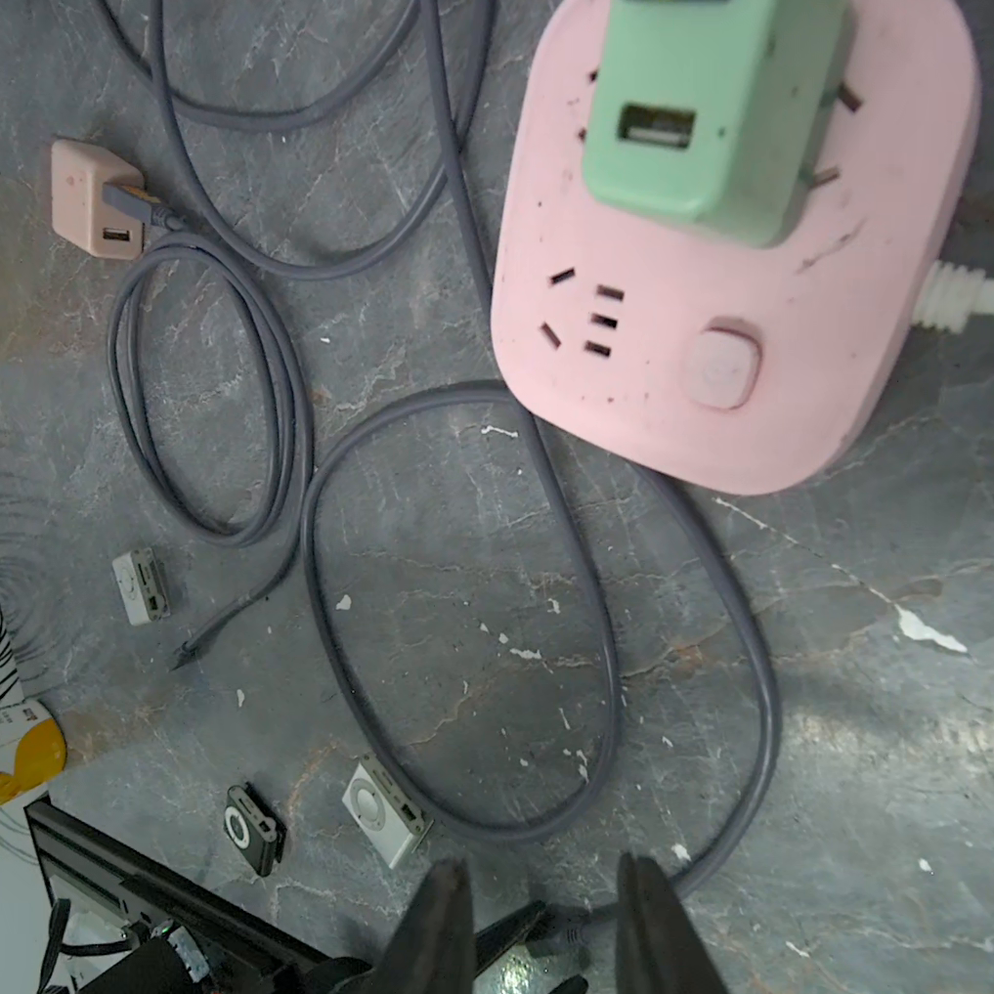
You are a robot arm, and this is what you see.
Question: Would the pink power strip at x=731, y=341 sit on the right once the photo is rotated through 180 degrees?
A) no
B) yes
Answer: A) no

Question: Comparing closeness to the camera, which of these claims is a mistake: the pink power strip at x=731, y=341 is nearer or the green charger at x=712, y=107 is nearer?
A) the pink power strip is nearer
B) the green charger is nearer
Answer: A) the pink power strip is nearer

